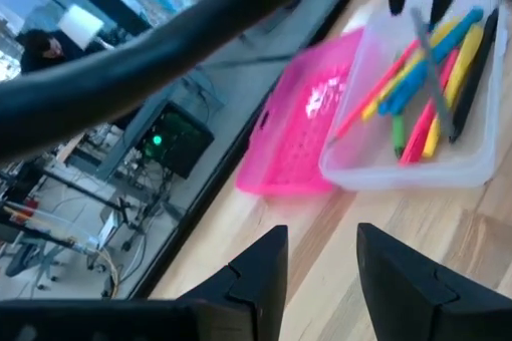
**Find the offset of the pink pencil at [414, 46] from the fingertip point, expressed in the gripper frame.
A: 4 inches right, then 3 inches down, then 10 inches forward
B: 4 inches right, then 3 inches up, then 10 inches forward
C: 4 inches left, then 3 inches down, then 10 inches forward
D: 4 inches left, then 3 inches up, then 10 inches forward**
B

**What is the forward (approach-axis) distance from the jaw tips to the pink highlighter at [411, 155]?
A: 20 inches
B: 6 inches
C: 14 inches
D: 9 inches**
B

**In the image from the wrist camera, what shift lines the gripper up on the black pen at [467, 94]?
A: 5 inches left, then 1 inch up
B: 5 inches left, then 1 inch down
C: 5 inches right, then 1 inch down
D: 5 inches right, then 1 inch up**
D

